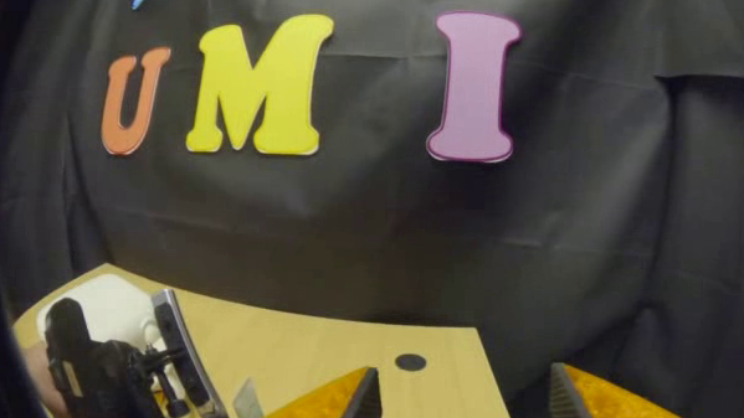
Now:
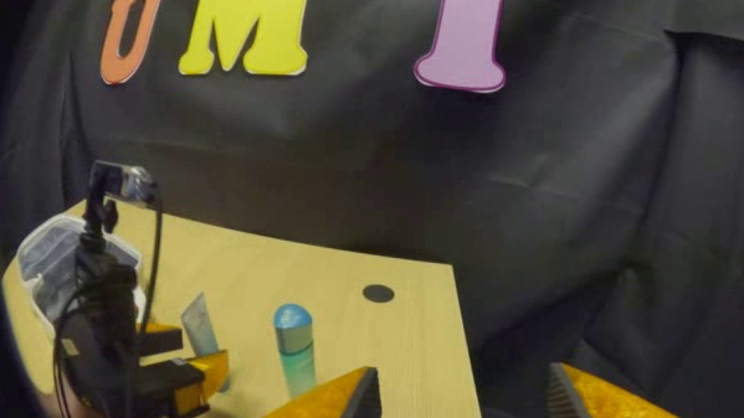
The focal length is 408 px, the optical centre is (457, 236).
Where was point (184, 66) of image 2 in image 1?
[192, 143]
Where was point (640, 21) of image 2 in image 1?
[632, 72]
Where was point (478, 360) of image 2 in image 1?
[515, 412]
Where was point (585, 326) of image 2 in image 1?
[608, 368]
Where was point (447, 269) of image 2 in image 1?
[473, 332]
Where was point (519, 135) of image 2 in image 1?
[531, 198]
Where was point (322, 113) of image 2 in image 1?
[339, 192]
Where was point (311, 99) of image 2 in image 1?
[326, 179]
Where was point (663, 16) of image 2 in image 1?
[654, 63]
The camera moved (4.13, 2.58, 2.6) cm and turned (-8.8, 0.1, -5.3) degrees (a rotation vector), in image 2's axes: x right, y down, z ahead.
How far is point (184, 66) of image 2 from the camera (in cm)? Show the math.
Same point in image 1: (192, 143)
Lens distortion: too large to triangulate
Depth ≈ 67.8 cm
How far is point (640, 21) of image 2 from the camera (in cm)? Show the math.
Same point in image 1: (632, 72)
Lens distortion: too large to triangulate
Depth ≈ 72.8 cm
